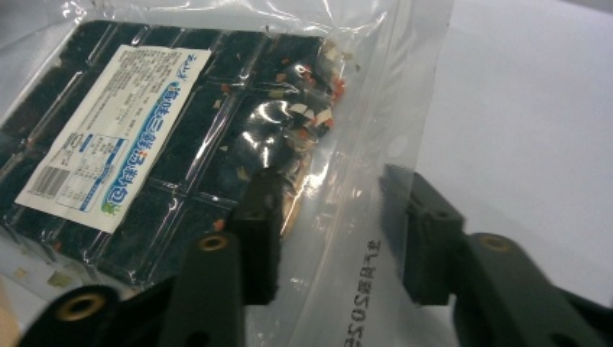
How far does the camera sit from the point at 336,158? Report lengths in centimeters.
The point at 336,158 sits about 13.7 centimeters away.
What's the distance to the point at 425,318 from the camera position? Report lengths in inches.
It's roughly 4.1 inches from the lens.
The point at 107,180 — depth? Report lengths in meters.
I'd estimate 0.135 meters.
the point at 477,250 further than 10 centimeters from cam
no
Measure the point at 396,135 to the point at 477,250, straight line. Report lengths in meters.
My estimate is 0.078 meters.
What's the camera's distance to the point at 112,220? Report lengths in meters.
Around 0.126 meters.
